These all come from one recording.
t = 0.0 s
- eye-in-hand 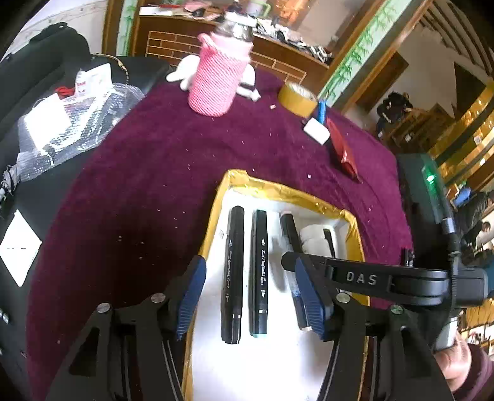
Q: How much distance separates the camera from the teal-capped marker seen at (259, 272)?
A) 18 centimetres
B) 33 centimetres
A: A
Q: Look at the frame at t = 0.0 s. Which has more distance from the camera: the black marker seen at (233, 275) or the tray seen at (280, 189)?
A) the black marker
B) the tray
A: B
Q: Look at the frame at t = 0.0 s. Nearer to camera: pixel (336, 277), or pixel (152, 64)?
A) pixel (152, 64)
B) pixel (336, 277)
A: B
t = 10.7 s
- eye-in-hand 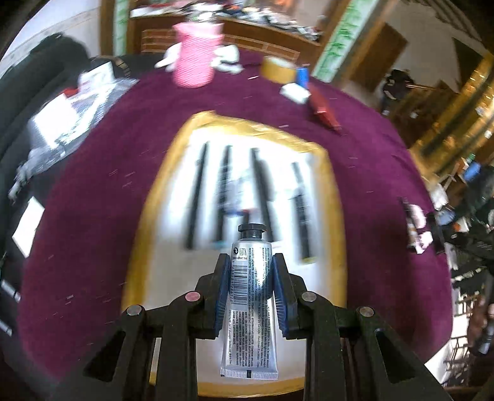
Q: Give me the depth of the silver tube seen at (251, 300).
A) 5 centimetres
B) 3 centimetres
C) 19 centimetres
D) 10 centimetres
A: D
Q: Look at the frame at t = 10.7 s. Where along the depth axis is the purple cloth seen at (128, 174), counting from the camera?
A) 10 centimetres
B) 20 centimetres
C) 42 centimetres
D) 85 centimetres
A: B
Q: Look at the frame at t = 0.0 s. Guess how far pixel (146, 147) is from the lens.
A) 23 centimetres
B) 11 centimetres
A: A
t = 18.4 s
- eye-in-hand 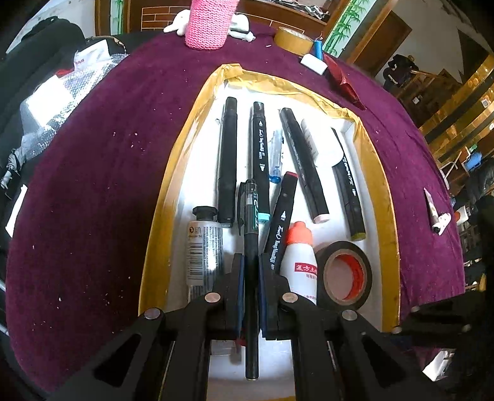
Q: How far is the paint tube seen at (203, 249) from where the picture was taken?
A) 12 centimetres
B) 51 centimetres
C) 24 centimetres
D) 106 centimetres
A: A
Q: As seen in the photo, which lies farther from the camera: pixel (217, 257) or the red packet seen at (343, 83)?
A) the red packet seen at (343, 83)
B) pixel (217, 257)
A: A
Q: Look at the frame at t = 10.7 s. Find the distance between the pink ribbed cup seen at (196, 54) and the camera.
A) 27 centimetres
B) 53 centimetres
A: A
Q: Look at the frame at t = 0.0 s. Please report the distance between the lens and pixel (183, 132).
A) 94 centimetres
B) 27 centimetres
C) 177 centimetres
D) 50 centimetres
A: B
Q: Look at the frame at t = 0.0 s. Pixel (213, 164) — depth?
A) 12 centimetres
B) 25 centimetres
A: B
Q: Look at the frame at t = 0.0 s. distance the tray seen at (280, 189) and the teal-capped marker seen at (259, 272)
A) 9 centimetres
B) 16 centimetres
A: A
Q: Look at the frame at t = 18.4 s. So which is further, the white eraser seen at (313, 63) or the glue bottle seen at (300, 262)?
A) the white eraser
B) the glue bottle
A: A
